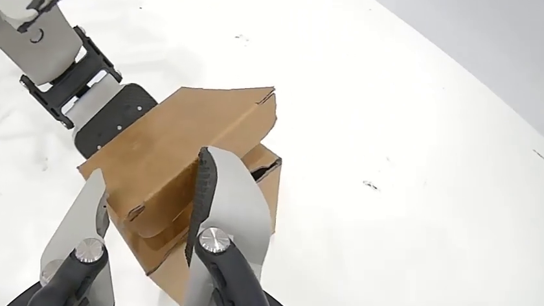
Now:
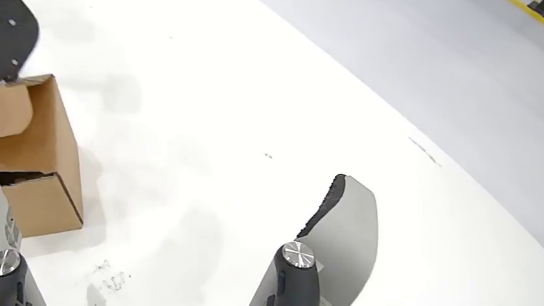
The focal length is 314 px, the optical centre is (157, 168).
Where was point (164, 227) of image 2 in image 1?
hidden
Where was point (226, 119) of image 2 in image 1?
[312, 141]
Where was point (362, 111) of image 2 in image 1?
[475, 118]
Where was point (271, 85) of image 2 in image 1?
[361, 92]
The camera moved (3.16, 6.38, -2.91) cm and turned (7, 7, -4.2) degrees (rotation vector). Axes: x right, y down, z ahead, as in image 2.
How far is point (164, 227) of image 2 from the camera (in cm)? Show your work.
In image 1: hidden, so can't triangulate
Depth ≈ 23.9 cm
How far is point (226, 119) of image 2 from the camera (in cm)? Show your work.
In image 1: (312, 141)
Lens distortion: too large to triangulate
Depth ≈ 29.2 cm
